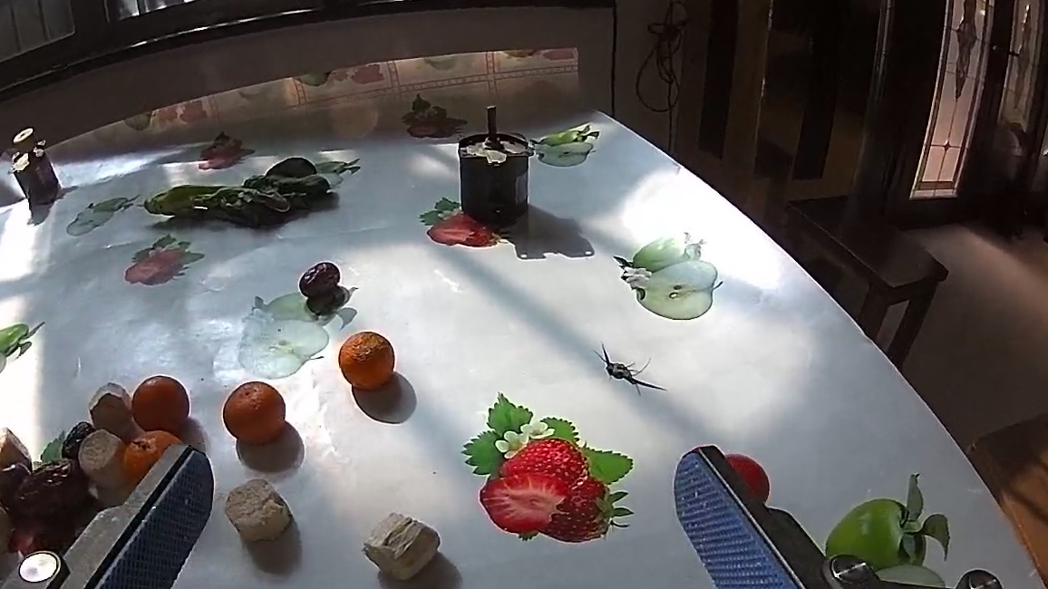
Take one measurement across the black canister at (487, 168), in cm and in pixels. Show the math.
True size ≈ 5.5 cm
Opposite edges: (460, 168), (528, 168)
Apparent size = 528 - 460 = 68 px
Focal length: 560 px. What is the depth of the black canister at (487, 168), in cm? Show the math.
Distance from the camera = focal length * true size / apparent size = 560 * 5.5 / 68 = 45.3 cm
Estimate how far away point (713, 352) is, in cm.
30.1
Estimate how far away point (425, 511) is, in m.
0.235
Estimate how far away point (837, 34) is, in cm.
100.7
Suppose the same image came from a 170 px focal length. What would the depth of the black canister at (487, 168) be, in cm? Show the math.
Distance from the camera = focal length * true size / apparent size = 170 * 5.5 / 68 = 13.8 cm
